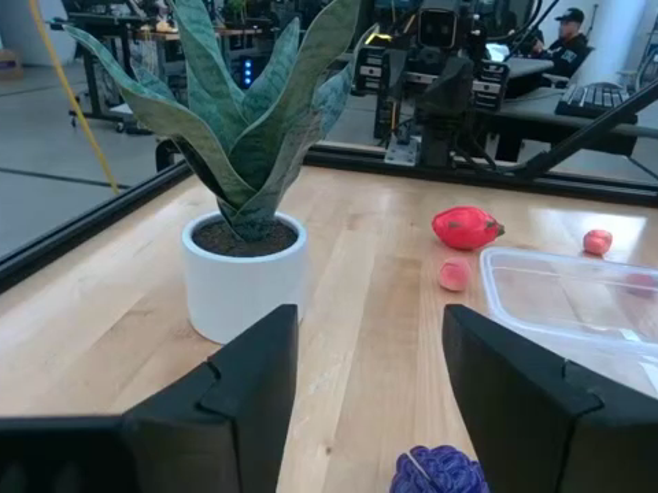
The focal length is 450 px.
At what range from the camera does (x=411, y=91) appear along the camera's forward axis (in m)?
0.556

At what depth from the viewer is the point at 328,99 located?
0.977 feet

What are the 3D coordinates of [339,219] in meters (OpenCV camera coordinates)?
(0.013, -0.033, 0.553)

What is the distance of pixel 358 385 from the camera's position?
30.4cm

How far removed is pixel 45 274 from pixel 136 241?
90 mm

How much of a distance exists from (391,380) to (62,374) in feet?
0.733

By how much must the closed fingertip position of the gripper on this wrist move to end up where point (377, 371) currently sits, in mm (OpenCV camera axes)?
(24, 70, 208)

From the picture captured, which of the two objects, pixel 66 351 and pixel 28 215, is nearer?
pixel 66 351

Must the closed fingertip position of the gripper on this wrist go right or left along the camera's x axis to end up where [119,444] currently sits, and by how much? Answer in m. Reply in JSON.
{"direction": "left", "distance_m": 0.028}

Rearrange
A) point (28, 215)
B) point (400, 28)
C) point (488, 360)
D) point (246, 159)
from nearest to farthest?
point (488, 360) < point (246, 159) < point (400, 28) < point (28, 215)

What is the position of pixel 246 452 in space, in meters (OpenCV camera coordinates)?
(-0.012, 0.030, 0.063)

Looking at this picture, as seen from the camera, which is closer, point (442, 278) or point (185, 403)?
point (185, 403)

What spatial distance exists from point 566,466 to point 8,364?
35.3cm

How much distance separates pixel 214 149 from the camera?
264 mm

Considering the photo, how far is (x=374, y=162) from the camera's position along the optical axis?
2.374ft

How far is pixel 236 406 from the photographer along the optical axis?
60mm

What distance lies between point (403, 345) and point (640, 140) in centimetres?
88.8

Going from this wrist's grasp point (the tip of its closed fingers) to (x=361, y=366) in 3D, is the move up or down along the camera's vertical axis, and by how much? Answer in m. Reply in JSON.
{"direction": "down", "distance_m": 0.067}

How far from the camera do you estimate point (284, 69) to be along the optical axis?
0.976ft

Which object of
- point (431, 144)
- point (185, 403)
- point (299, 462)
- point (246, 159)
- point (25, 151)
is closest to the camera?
point (185, 403)

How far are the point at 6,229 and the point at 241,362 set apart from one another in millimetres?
2568

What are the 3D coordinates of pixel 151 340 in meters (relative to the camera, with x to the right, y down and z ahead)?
(-0.133, 0.070, 0.333)

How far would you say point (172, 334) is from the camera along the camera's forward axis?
1.117 ft

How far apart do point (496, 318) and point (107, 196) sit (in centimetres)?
262.7

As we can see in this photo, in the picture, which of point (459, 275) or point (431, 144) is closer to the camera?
point (459, 275)

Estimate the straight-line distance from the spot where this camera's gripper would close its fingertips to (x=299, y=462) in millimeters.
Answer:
174

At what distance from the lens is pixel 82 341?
1.072 feet
